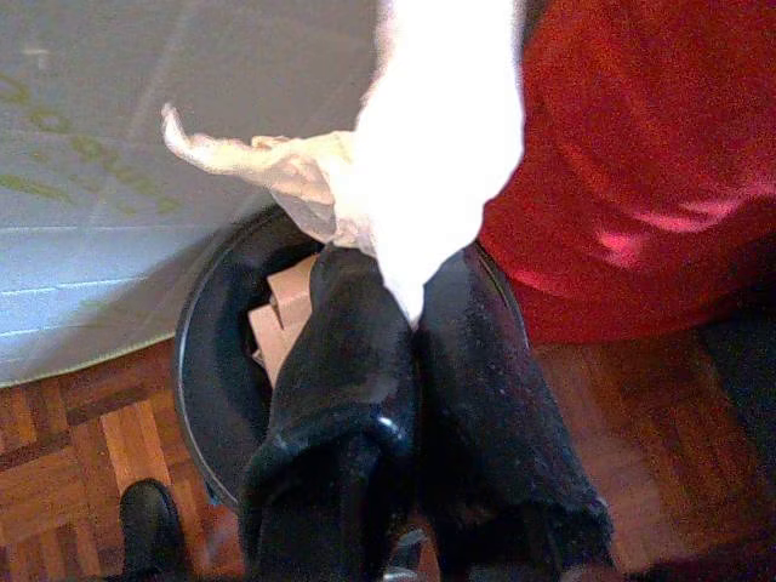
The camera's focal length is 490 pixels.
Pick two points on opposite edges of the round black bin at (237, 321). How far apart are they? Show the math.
Physical size: about 22.0 cm
Edge pixels: (196, 463), (271, 209)
Size in pixels = sqrt((271 - 196)^2 + (463 - 209)^2) = 265 px
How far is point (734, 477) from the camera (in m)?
0.632
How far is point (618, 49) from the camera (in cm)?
19.5
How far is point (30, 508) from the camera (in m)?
0.698
